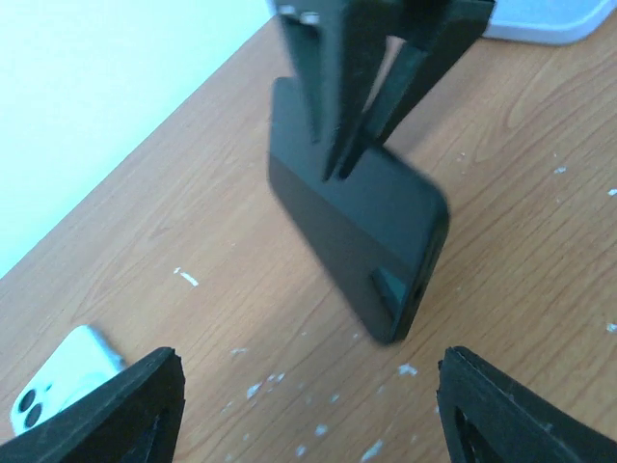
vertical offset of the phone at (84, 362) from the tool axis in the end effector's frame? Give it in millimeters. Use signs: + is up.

-116

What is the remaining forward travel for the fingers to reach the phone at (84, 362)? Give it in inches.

4.8

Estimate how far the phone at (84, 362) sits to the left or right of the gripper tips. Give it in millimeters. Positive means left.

+154

